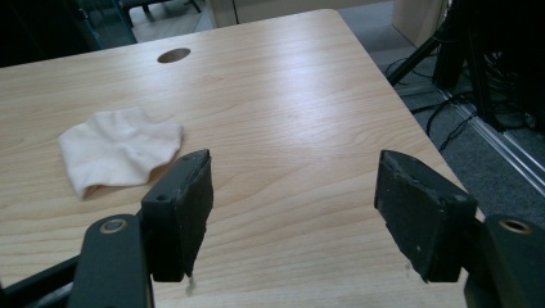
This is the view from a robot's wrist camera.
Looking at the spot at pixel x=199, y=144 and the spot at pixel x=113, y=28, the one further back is the spot at pixel x=113, y=28.
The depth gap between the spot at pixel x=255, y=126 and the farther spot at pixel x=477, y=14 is 838 millimetres.
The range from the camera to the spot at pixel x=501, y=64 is 1126 millimetres.
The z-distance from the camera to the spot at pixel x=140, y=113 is 262 millimetres.
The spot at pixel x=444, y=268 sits 69 millimetres from the camera.
